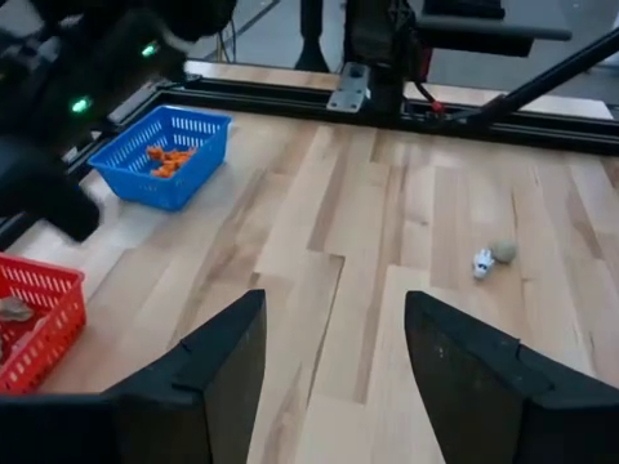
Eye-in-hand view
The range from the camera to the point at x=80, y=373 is 339 mm.
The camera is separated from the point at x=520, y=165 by 568 mm.
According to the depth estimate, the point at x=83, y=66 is 248 mm from the camera.
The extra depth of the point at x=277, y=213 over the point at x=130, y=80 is 223 mm.
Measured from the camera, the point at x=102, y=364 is 345 mm away.
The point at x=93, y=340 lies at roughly 362 mm from the camera.
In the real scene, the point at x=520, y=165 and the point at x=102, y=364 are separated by 548 mm, point to point.
